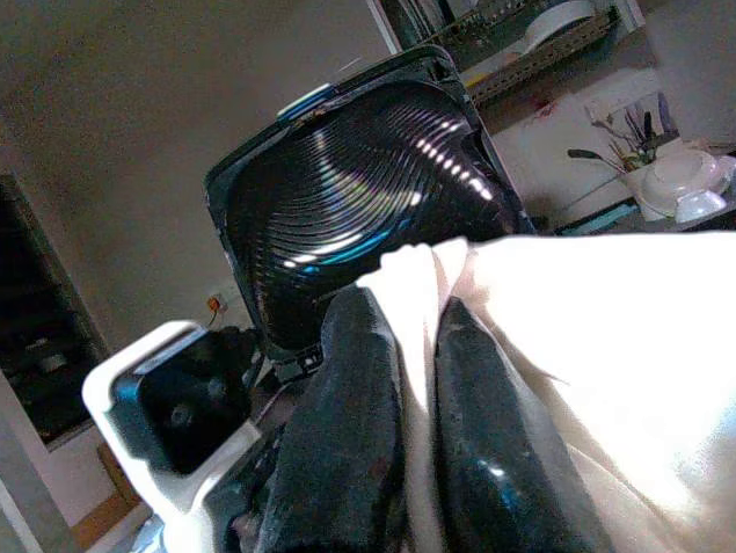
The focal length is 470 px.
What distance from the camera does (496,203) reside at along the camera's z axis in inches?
27.31

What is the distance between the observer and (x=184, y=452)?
15.8 centimetres

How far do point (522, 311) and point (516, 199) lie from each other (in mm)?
650

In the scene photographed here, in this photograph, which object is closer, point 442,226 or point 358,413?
point 358,413

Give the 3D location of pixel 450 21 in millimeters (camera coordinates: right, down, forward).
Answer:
(226, -700, 1275)

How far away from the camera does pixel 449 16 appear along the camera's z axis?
127.5 cm

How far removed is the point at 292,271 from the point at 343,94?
0.941ft

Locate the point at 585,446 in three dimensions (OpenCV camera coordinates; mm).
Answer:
(38, 30, 82)

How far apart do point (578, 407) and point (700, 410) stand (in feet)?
0.06

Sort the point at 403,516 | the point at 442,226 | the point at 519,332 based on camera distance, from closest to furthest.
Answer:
the point at 403,516 < the point at 519,332 < the point at 442,226

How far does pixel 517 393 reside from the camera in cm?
6.5

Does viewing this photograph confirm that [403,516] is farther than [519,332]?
No

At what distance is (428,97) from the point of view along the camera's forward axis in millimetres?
692

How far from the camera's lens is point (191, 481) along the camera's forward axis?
160mm

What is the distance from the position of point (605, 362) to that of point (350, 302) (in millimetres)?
48

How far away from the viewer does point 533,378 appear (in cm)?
9.1

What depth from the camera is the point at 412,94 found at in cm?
69.7

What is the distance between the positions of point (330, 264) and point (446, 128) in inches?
10.58

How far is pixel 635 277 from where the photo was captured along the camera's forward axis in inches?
3.56

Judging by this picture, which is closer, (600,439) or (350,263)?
(600,439)

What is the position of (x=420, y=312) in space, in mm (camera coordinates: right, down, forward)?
(9, 6, 79)

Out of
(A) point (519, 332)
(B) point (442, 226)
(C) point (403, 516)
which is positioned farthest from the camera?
(B) point (442, 226)

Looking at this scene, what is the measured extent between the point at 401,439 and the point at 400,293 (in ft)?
0.09
